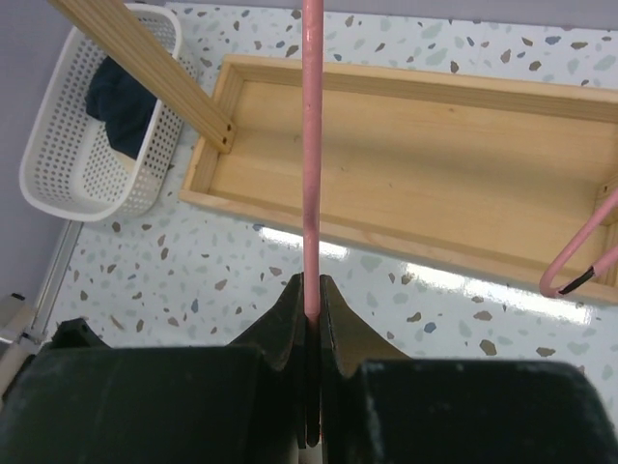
> What is the Euclidean distance between the surface at 171,125 and the surface at 498,135? Reply in plain English.
Around 0.483 metres, point to point.
> How far is it from the surface at 42,284 over to the surface at 435,309? Reply in plain English.
They're about 0.693 metres apart.
> Range to the surface at 498,135? Reply in plain English.
The depth is 0.494 metres.
> Please tell me the depth of the surface at 381,172 as seen from the camera. Reply in plain English.
Around 0.529 metres.
> Could you check if the surface at 42,284 is closer to the camera than 0.9 metres?
yes
> I need to know: is the surface at 529,200 over 1.1 metres from the camera?
no
> what is distance between the surface at 529,200 and the surface at 381,172
Reply in plain English.
About 0.190 metres.
> Is the surface at 171,125 nearer than 0.32 metres to the camera or not?
no
